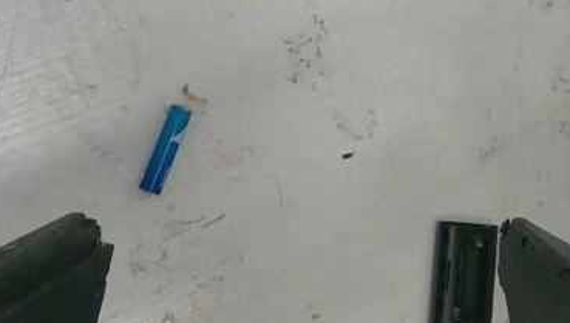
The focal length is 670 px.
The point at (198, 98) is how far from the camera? ~32.6 cm
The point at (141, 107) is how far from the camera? ~31.6 cm
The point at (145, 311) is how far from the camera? ~31.6 cm
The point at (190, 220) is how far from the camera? ~32.4 cm
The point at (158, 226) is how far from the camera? ~31.9 cm
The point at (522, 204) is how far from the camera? ~40.0 cm
